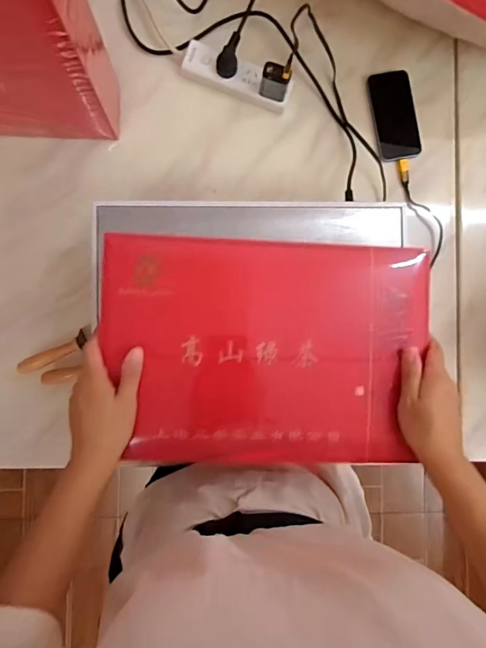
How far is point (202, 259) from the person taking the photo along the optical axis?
0.458 m

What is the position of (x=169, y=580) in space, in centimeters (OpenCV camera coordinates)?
(-5.2, 18.0, 29.2)

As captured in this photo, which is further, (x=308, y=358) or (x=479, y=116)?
(x=479, y=116)

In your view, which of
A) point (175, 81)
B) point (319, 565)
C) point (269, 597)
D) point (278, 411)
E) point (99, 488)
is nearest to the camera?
point (269, 597)

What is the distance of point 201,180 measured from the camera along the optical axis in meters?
0.687

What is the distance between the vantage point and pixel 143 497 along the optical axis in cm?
57.6

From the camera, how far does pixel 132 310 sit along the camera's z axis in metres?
0.442

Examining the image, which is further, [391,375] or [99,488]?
[391,375]

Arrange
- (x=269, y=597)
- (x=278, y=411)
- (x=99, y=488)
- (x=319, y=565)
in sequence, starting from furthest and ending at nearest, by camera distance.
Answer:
(x=278, y=411) > (x=99, y=488) > (x=319, y=565) > (x=269, y=597)

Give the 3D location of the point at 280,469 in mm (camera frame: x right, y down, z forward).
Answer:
(46, 180, 511)

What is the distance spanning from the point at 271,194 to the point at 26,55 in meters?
0.400

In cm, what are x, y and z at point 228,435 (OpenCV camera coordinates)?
(-1.5, 11.8, 43.8)

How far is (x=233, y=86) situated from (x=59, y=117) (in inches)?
11.24

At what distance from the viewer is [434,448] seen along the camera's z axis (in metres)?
0.418

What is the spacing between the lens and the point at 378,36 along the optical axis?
69.1cm

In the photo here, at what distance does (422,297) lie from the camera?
46.6 centimetres

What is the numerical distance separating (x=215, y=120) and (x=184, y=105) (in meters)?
0.054

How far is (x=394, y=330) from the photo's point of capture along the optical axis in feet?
1.501

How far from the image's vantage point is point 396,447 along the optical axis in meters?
0.452

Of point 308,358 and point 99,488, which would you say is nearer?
point 99,488

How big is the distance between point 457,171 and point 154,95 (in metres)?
0.521

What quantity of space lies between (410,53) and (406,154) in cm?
17.0

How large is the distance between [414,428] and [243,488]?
0.655 ft
